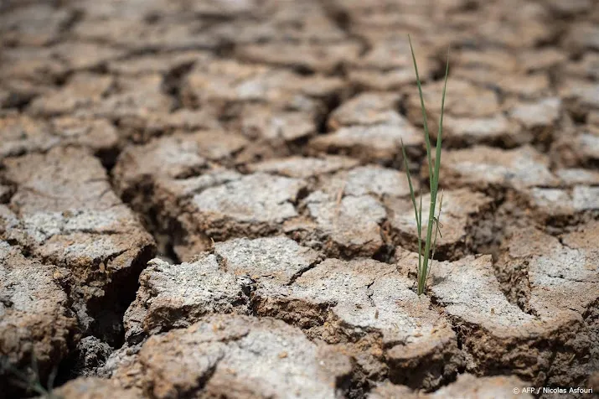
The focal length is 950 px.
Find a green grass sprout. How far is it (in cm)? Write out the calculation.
Position in the image: (431, 181)
Opposite edges: (409, 35), (419, 294)
Apparent span = sqrt((419 - 409)^2 + (294 - 35)^2) = 259 px
Physical span ≈ 14.3 cm
Distance = focal length * physical span / apparent span = 950 * 14.3 / 259 = 52.5 cm
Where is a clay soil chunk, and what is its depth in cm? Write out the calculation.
Position in the image: (368, 319)
Opposite edges: (259, 284), (460, 360)
Apparent span = sqrt((460 - 259)^2 + (360 - 284)^2) = 215 px
Physical span ≈ 11.6 cm
Distance = focal length * physical span / apparent span = 950 * 11.6 / 215 = 51.3 cm
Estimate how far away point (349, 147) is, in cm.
69.0
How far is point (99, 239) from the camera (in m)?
0.567
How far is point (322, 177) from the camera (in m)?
0.647
